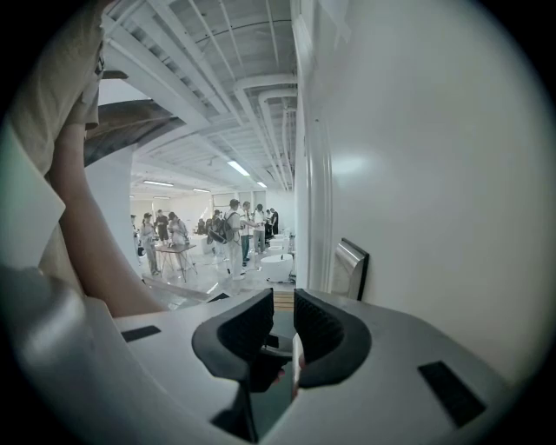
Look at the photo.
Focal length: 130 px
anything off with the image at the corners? Yes, dark vignetting from the wide lens.
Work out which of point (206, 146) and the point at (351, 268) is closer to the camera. The point at (351, 268).
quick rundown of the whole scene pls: The gripper is next to a large, plain white upright surface with a metal fitting on it, and someone's arm is close by on the left. Beyond that is a bright white room with exposed ducts and pipes overhead. Several people are standing around in the background, some near tables.
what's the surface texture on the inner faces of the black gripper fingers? They have a fine ridged or bumpy grip texture.
